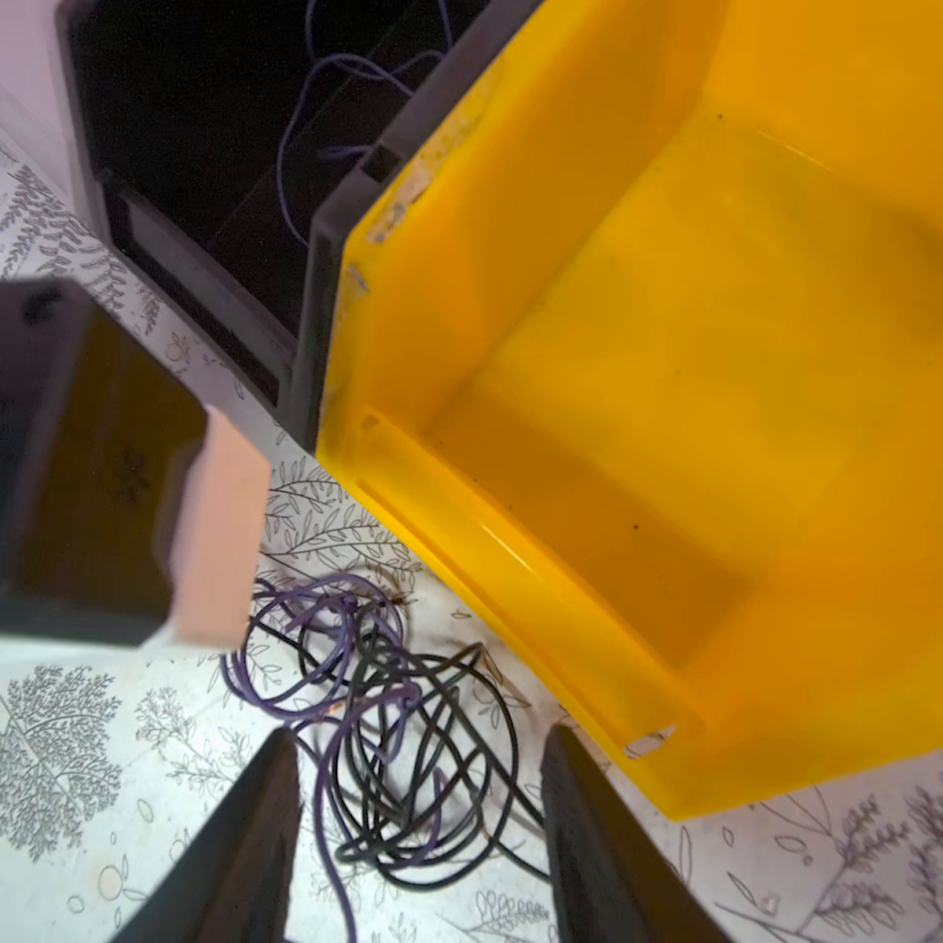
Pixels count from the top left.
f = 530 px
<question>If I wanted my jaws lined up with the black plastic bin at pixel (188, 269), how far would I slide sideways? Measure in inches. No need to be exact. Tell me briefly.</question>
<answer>From here, 3 inches left.</answer>
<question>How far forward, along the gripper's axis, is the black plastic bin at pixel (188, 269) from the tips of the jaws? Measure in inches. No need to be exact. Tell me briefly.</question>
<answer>Approximately 4 inches.</answer>
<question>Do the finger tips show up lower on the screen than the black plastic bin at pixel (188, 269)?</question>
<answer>Yes.</answer>
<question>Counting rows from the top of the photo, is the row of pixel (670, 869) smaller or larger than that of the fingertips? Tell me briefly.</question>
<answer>The row number is larger for pixel (670, 869).</answer>
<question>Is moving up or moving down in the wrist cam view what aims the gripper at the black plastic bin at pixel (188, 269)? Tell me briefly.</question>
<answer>The answer is up.</answer>
